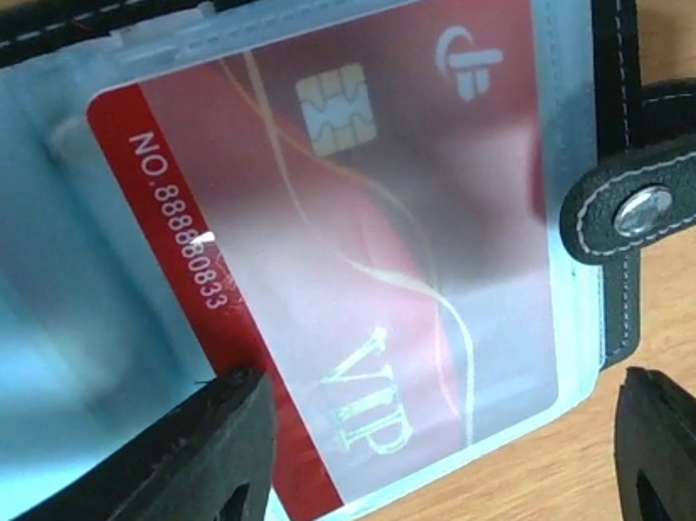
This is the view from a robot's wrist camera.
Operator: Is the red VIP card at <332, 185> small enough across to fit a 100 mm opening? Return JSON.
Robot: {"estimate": true}
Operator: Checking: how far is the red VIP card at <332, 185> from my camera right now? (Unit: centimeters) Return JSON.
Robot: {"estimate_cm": 8.5}
